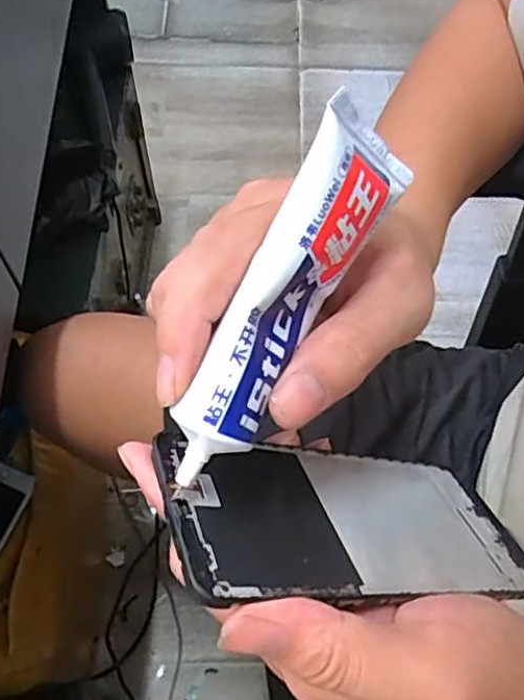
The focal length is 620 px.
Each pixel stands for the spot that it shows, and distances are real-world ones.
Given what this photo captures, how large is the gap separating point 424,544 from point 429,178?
183 mm

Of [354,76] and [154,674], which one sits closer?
[154,674]

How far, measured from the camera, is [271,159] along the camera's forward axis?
125.7 centimetres

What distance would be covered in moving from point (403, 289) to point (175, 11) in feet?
4.98

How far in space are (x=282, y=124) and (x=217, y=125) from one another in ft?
0.45

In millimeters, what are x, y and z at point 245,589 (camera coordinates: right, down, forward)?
(-5, 72, 185)

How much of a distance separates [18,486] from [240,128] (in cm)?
91.6

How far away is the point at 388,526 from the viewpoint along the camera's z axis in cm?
24.6

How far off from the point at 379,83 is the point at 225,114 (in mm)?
343

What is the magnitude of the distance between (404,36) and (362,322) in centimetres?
142.3

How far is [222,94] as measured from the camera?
1.35 meters

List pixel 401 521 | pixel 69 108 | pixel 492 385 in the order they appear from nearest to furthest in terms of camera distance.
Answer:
pixel 401 521 → pixel 492 385 → pixel 69 108

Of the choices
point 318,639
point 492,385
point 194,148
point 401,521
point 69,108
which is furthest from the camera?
point 194,148

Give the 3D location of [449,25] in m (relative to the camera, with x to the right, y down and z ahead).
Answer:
(0.118, -0.204, 0.395)

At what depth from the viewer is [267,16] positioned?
1.47 meters

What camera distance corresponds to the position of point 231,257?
0.642 feet

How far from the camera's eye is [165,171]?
4.082 feet

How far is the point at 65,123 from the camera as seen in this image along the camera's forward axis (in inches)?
32.71

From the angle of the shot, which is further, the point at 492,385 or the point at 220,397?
the point at 492,385

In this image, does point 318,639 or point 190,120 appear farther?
point 190,120

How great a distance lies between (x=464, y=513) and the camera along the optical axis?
0.923 feet

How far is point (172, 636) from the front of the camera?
858 millimetres

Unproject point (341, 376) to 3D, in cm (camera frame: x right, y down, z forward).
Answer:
(2.6, 0.9, 20.3)
